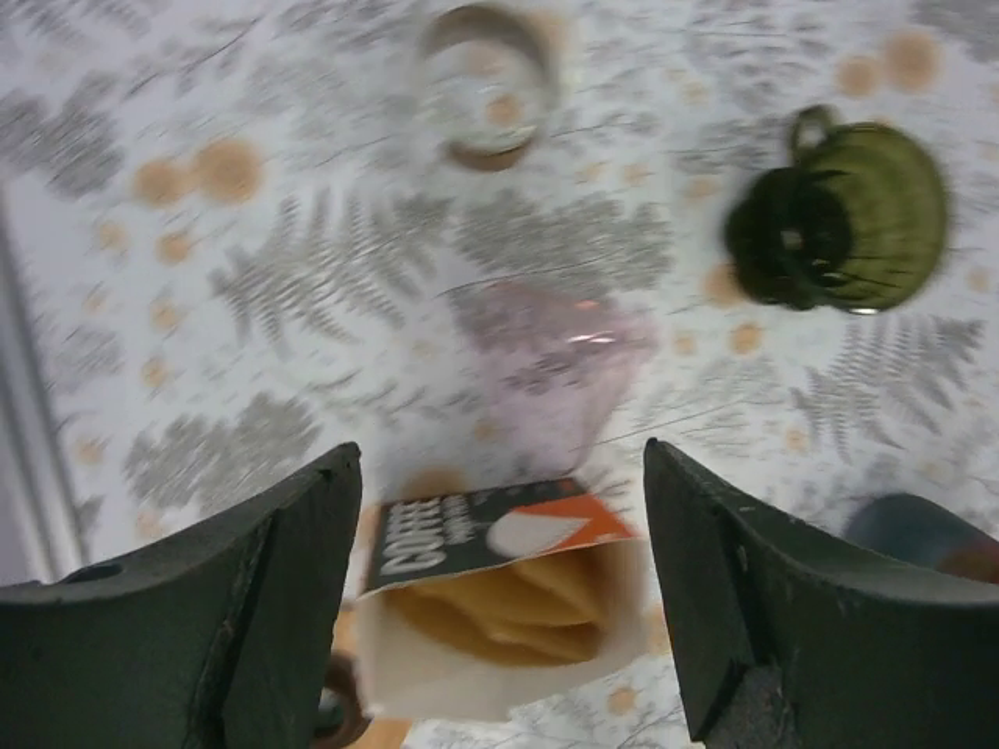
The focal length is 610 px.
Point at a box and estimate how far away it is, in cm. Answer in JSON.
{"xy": [456, 534], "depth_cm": 32.2}
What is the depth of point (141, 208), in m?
0.367
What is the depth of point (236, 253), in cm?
37.5
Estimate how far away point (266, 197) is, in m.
0.376
